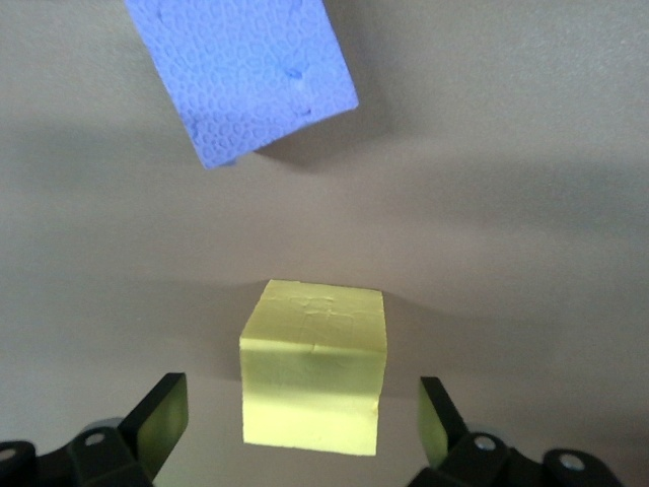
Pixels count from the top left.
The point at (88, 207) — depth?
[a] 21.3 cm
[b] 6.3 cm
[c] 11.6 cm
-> a
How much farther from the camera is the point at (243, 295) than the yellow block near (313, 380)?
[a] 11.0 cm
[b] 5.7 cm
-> b
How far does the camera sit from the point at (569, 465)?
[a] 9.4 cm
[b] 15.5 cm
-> a
